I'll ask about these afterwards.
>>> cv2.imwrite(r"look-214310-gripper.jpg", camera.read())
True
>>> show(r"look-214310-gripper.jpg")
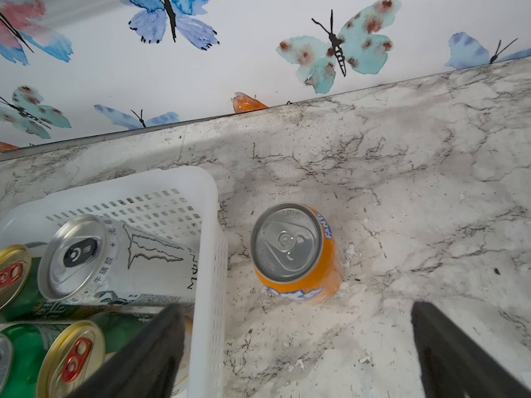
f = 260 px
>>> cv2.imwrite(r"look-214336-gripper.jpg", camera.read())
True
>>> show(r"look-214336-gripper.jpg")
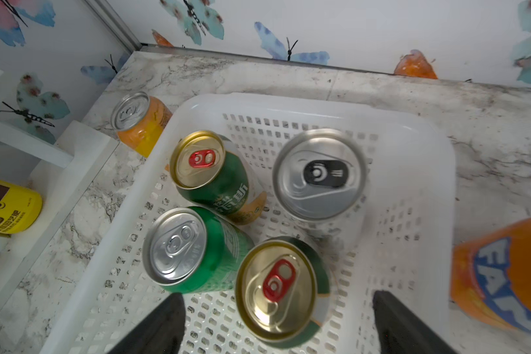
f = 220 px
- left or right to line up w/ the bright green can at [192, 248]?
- Left.
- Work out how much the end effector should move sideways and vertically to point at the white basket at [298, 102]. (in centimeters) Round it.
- Right by 2cm and up by 6cm.
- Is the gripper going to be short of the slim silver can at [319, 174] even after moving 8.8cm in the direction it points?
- No.
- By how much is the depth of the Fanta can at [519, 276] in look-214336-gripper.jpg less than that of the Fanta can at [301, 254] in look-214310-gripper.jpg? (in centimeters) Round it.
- 6cm.
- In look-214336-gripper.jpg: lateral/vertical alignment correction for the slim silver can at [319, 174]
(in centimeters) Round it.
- Right by 2cm and up by 4cm.
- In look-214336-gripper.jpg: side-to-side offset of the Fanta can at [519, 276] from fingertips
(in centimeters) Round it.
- Right by 13cm.
